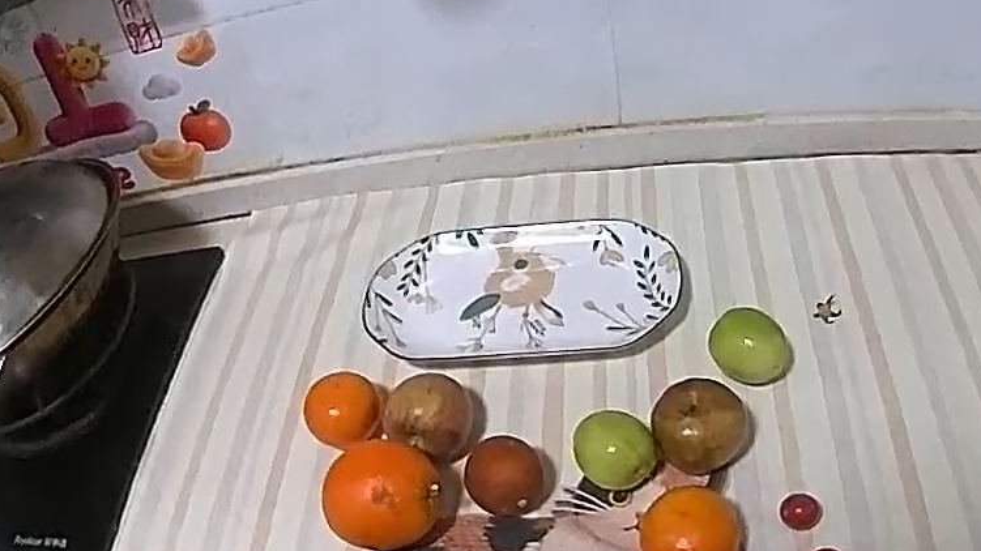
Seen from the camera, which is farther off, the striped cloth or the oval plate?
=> oval plate
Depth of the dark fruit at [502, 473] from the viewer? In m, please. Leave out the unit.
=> 0.545
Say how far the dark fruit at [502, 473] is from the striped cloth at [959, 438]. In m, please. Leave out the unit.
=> 0.340
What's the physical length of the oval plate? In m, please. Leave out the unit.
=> 0.281
